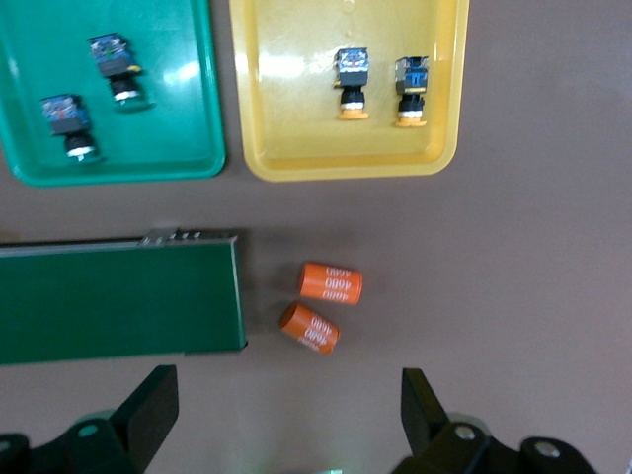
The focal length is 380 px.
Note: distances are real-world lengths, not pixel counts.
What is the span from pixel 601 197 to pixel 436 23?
0.349m

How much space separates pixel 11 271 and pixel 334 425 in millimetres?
520

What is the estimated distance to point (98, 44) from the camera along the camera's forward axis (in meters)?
0.414

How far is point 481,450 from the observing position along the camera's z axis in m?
0.098

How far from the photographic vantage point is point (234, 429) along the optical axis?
636 mm

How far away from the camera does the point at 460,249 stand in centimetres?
55.9

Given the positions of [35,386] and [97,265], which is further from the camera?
[35,386]

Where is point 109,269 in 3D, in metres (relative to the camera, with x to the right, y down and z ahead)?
(-0.249, 0.036, 0.452)

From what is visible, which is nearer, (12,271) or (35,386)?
(12,271)

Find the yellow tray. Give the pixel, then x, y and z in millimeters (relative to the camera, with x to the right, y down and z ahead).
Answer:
(296,148), at (-28, -116, 493)

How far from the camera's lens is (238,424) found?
0.632 meters

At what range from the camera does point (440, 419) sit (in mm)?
114

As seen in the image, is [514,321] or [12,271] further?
[514,321]

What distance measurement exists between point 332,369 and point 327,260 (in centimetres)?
19.1

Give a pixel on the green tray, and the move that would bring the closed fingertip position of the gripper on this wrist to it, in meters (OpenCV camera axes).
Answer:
[159,137], offset (-0.188, -0.186, 0.311)

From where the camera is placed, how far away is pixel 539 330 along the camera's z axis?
618 millimetres

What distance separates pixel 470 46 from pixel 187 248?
426mm

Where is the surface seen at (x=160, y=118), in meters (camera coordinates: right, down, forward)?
(-0.195, -0.149, 0.468)

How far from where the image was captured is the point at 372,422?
0.654 metres
